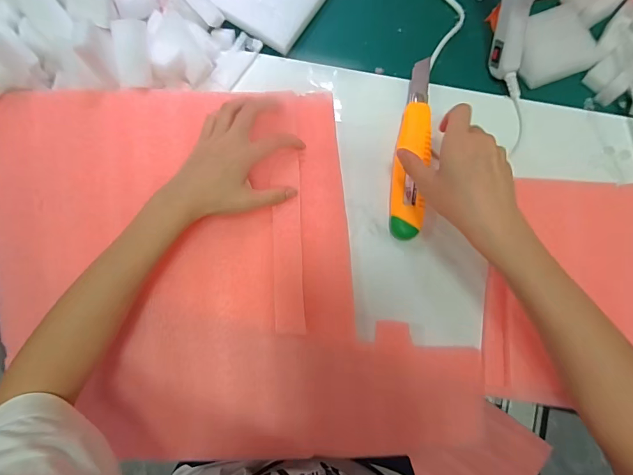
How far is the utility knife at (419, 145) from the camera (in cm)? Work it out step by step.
Opposite edges: (425, 57), (402, 240)
True size across the view ≈ 18.7 cm
Size in pixels = sqrt((425 - 402)^2 + (240 - 57)^2) = 184 px
Focal length ≈ 360 px
Depth = focal length * true size / size in pixels = 360 * 18.7 / 184 = 36.6 cm
